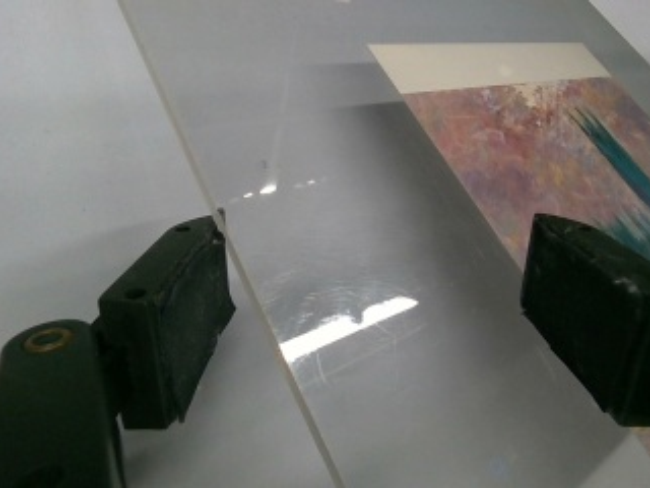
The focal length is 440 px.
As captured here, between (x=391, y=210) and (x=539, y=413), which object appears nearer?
(x=539, y=413)

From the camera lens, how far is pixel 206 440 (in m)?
0.105

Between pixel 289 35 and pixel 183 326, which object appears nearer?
pixel 183 326

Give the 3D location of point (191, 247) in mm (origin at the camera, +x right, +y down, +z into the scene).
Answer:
(-25, 1, 84)

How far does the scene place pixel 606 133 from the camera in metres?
0.165

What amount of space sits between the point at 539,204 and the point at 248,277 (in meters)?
0.087

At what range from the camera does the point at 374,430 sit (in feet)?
0.390

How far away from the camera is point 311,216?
0.452ft

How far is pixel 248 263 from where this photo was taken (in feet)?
0.407

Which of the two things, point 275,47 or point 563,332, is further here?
point 275,47

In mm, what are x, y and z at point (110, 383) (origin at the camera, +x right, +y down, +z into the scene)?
(-31, 20, 65)

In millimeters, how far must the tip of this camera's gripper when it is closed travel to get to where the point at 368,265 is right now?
29

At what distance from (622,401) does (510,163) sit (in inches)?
3.23

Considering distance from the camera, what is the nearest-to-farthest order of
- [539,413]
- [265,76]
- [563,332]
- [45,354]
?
[45,354], [563,332], [539,413], [265,76]

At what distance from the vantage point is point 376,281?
13.8 centimetres

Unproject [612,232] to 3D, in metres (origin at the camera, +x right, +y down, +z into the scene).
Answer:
(0.090, -0.003, 0.133)

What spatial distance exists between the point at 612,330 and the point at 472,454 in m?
0.061

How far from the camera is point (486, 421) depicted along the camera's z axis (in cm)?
12.2

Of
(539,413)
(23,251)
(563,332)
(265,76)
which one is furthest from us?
(265,76)

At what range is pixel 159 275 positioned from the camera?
2.89 inches

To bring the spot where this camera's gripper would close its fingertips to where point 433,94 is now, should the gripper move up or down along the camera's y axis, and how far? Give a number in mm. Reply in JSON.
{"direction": "up", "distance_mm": 49}

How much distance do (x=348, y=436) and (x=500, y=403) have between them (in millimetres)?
47

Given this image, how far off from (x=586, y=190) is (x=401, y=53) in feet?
0.247

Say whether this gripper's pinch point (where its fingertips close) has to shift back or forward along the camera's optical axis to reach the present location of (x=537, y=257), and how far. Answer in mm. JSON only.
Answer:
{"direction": "back", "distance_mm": 21}

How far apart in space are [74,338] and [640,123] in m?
0.218

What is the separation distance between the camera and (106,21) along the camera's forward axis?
0.133 meters

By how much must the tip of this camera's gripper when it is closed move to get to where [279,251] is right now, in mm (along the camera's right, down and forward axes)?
(-29, 0, 18)
